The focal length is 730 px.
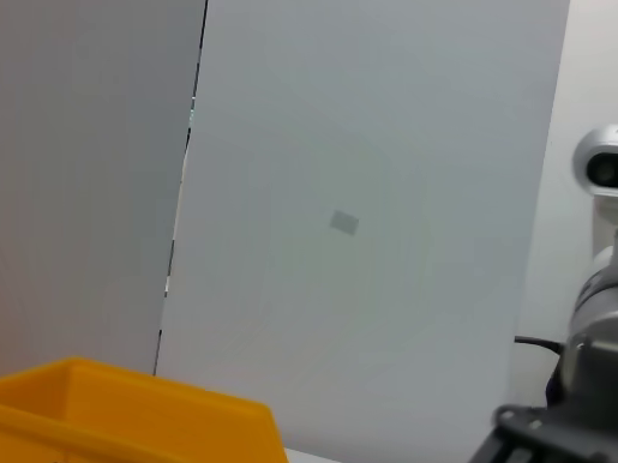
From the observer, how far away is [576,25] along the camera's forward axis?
1.907 meters

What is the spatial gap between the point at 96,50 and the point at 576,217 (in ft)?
6.882

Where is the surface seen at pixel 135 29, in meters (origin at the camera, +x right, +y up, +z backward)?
(-0.170, 0.198, -0.707)

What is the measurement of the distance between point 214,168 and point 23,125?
29.5 centimetres

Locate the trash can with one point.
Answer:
(139, 436)

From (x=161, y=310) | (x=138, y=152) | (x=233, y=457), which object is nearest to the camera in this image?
(x=233, y=457)

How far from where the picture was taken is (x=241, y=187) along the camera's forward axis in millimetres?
841

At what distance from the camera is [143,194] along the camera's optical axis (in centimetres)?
77.3

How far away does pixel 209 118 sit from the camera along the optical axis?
0.843m

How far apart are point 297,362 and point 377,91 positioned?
32.1 centimetres

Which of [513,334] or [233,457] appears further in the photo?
[513,334]

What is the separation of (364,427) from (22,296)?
0.415 meters

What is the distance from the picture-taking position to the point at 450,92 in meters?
0.805

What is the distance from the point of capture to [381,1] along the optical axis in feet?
2.667

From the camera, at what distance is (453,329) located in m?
0.816

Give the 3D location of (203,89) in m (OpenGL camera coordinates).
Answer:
(-0.123, 0.166, -0.843)

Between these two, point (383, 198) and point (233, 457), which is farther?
point (383, 198)

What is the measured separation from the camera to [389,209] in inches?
32.22
